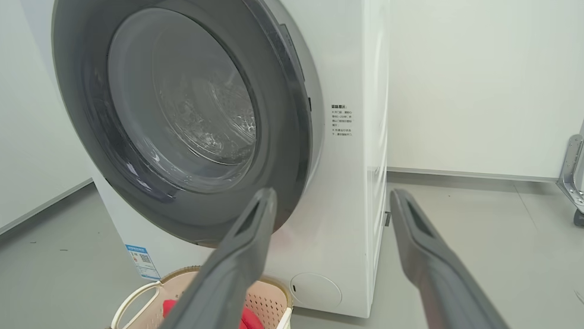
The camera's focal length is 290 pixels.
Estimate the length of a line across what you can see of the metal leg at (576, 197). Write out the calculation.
True span ≈ 24.1 cm
Edges: (567, 146), (581, 226)
Span in pixels = √((581 − 567)² + (226 − 146)²) = 81 px
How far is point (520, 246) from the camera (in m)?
0.764
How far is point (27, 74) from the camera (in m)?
0.948
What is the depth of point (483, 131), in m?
0.888
